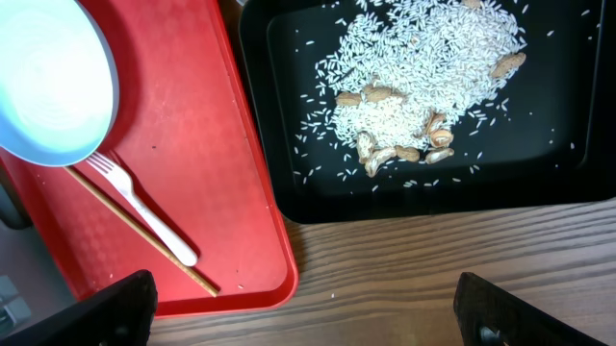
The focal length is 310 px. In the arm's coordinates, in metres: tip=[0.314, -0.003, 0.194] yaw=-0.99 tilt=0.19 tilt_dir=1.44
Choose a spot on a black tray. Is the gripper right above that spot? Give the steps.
Black tray: at (535, 173)
Where the gripper would land: (337, 144)
Error right in the picture ≈ 0.169 m
Error up in the picture ≈ -0.018 m
Picture right, in the arm's axes = (cos(yaw), sin(yaw)) = (cos(-0.99), sin(-0.99)) = (0.549, -0.836)
Picture up, in the arm's axes = (-sin(yaw), cos(yaw)) = (0.836, 0.549)
Move = error right · picture right + error up · picture up = 0.169 · (0.549, -0.836) + (-0.018) · (0.836, 0.549) = (0.078, -0.151) m
Goal = tip + move = (0.314, -0.003) + (0.078, -0.151) = (0.392, -0.154) m
Distance to move = √(0.078² + (-0.151)²) = 0.170 m
Lined up (within 0.02 m)? 0.170 ≥ 0.02, so no
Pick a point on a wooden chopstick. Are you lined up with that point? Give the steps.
Wooden chopstick: at (90, 187)
Where the gripper would land: (337, 144)
Error right in the picture ≈ -0.270 m
Error up in the picture ≈ -0.060 m
Picture right, in the arm's axes = (cos(yaw), sin(yaw)) = (cos(-0.99), sin(-0.99)) = (0.549, -0.836)
Picture up, in the arm's axes = (-sin(yaw), cos(yaw)) = (0.836, 0.549)
Move = error right · picture right + error up · picture up = -0.270 · (0.549, -0.836) + (-0.060) · (0.836, 0.549) = (-0.198, 0.193) m
Goal = tip + move = (0.314, -0.003) + (-0.198, 0.193) = (0.116, 0.190) m
Distance to move = √((-0.198)² + 0.193²) = 0.277 m
Lined up (within 0.02 m)? 0.277 ≥ 0.02, so no
